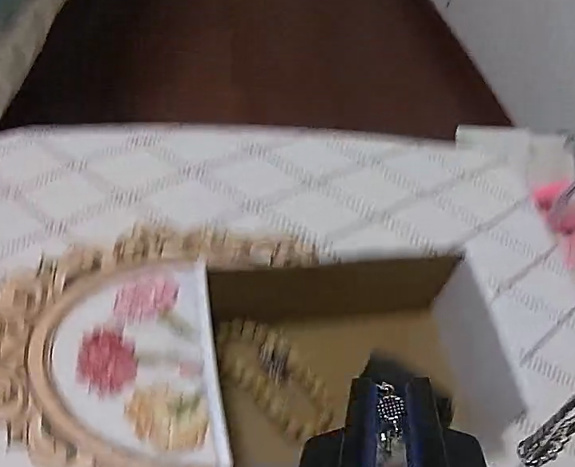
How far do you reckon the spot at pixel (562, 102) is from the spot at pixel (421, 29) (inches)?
32 in
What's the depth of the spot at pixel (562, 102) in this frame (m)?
1.02 m
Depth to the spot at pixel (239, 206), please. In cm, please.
41 cm
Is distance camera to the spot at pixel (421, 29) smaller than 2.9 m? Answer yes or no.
Yes
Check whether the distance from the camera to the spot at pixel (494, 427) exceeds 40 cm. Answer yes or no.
No
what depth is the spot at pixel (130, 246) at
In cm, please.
37 cm
